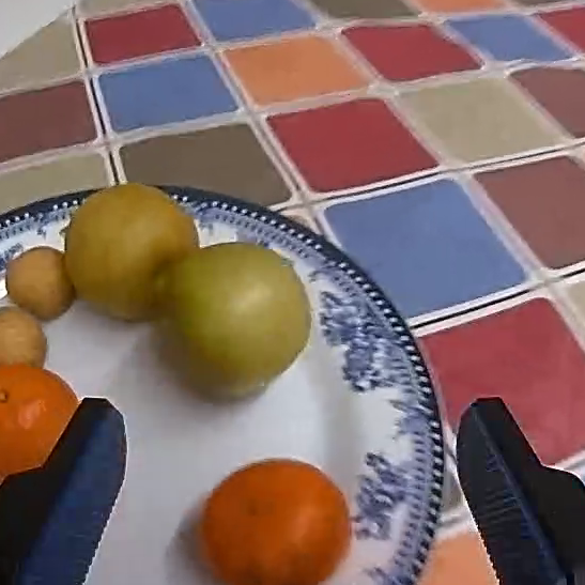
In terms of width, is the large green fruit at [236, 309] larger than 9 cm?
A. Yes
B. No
B

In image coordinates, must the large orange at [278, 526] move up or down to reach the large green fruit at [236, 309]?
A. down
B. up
B

